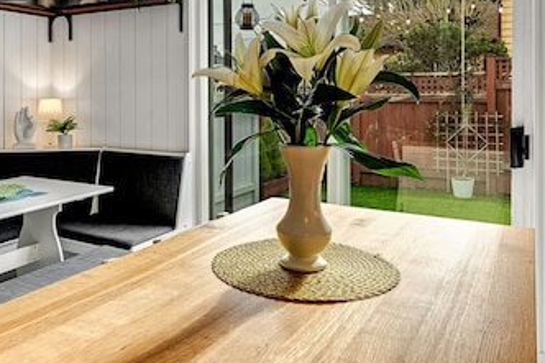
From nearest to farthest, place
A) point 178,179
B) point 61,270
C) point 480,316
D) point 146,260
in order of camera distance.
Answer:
point 480,316 → point 146,260 → point 61,270 → point 178,179

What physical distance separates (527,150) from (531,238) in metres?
1.39

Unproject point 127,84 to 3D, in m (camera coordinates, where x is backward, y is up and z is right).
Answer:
(-3.86, 0.68, -1.03)

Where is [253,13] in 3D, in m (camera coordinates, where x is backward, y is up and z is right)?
(-3.57, 1.07, -0.13)

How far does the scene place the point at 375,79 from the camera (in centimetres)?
111

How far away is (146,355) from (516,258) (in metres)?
0.93

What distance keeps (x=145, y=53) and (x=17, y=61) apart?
0.98 metres

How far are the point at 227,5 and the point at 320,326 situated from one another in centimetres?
305

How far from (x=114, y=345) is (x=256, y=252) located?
21.9 inches

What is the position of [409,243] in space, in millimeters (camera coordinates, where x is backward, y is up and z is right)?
(-1478, -159, 345)

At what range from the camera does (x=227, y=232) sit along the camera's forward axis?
1567 millimetres

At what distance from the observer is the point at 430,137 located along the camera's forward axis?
307 centimetres

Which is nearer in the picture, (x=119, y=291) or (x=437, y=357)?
(x=437, y=357)

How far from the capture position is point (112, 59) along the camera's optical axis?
3.91 metres

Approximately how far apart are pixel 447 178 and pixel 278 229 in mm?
2077

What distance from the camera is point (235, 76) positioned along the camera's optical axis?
1.12 metres

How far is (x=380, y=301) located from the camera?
1059 millimetres

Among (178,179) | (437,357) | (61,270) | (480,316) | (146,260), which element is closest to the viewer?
(437,357)

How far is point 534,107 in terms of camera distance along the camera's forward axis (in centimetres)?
277

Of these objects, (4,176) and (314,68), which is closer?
(314,68)

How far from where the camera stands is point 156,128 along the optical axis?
3.78 metres

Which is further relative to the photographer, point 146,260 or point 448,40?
point 448,40

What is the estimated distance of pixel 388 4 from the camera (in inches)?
122
